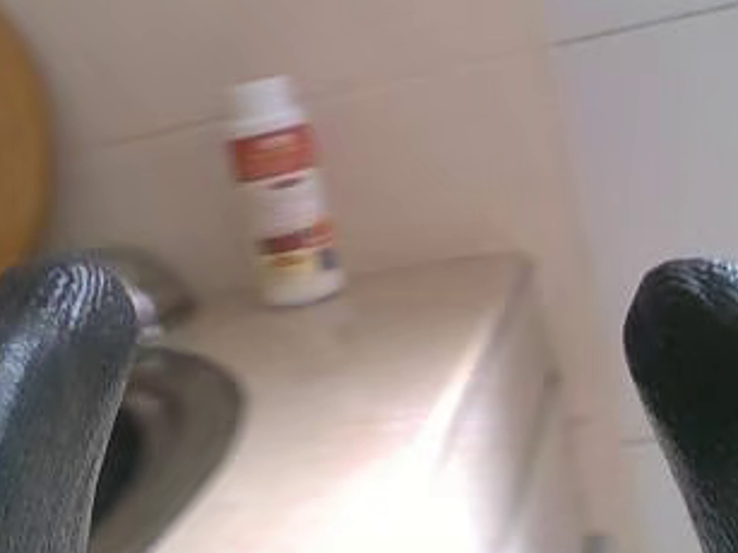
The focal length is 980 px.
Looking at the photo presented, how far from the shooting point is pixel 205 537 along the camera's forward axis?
29.6cm

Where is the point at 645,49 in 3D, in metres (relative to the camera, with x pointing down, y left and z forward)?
(-0.135, -0.163, 0.581)

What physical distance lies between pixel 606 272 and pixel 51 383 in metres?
0.569

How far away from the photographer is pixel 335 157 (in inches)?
25.66

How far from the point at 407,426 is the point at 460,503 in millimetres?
34

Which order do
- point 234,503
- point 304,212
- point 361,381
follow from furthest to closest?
point 304,212 → point 361,381 → point 234,503

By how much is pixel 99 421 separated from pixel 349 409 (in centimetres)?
29.8

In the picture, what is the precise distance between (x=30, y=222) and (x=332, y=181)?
0.224 m

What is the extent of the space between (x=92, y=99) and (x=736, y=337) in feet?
2.271

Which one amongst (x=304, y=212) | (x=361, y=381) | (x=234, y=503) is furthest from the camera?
(x=304, y=212)

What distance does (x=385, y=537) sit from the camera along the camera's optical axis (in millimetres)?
270

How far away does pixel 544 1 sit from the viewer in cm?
59.0

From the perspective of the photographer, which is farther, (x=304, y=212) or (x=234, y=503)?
(x=304, y=212)

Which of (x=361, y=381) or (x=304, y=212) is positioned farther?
(x=304, y=212)

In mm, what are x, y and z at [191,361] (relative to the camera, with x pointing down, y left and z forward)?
(45, 96, 531)

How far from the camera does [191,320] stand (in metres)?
0.629

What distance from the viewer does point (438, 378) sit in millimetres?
401

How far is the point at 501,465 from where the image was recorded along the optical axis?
435 mm

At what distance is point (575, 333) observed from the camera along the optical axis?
2.077ft

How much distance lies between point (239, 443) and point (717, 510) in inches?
12.03

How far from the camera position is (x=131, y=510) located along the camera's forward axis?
349 mm

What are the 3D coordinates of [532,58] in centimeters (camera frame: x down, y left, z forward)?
(-13.4, -10.0, 60.1)

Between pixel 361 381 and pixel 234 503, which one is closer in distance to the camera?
pixel 234 503
